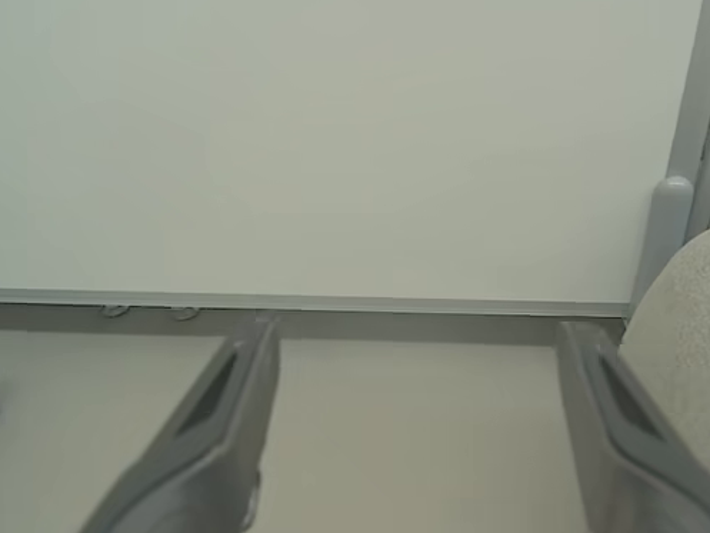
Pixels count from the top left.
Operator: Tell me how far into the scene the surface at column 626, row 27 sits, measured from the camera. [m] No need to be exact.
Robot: The surface at column 626, row 27 sits about 0.62 metres away.
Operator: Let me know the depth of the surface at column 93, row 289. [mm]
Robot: Estimated at 842 millimetres.
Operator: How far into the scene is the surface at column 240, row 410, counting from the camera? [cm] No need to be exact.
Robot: It's about 9 centimetres away.
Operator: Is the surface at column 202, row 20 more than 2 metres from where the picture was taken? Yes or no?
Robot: no
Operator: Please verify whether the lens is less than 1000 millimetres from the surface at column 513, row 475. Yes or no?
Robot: yes
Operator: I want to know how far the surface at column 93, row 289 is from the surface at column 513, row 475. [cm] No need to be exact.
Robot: roughly 52 centimetres
